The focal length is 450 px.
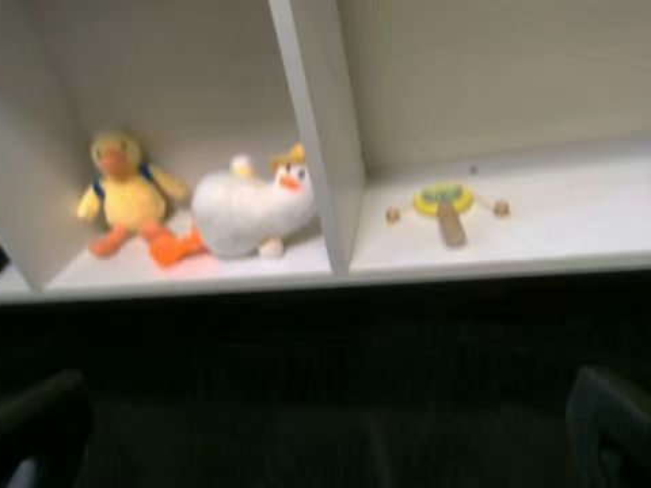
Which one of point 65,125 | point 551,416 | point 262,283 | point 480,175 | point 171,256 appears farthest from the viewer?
point 65,125

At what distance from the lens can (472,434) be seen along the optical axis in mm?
309

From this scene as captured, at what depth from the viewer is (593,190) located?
38.0cm

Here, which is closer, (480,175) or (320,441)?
(320,441)

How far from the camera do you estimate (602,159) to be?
1.382 ft

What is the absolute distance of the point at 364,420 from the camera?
0.335 m

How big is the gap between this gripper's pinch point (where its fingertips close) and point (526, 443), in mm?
260

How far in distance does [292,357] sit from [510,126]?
0.316 metres

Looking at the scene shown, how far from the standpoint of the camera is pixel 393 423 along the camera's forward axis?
32.8cm

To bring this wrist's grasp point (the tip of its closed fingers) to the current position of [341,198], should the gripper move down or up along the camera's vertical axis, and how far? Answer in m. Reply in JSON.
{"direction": "up", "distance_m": 0.071}

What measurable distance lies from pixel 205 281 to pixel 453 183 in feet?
0.831

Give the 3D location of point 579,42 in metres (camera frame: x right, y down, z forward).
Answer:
(0.230, -0.182, 0.413)

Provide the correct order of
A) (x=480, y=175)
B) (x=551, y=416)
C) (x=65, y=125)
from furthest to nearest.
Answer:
(x=65, y=125), (x=480, y=175), (x=551, y=416)

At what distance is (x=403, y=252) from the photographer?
0.355 m

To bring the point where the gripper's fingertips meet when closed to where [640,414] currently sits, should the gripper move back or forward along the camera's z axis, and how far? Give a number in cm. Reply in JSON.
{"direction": "back", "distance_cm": 2.0}

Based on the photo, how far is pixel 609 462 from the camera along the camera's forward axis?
8.2 cm

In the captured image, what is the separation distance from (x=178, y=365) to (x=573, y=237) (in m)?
0.361

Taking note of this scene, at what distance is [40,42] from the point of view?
44.5 cm

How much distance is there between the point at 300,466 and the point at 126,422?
17.1 cm

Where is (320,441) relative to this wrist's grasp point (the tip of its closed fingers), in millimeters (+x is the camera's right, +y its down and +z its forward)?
(1, 111, 230)

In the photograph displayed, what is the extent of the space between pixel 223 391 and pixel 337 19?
349mm

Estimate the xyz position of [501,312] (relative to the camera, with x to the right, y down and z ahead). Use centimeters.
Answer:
(15.6, 6.1, 40.4)

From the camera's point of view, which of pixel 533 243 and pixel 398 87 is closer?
pixel 533 243

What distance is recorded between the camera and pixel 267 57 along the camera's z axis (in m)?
0.428

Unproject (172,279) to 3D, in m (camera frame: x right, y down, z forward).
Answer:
(-0.136, 0.032, 0.388)

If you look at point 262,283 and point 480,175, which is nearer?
point 262,283

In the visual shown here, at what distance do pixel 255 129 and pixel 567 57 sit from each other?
1.000 ft
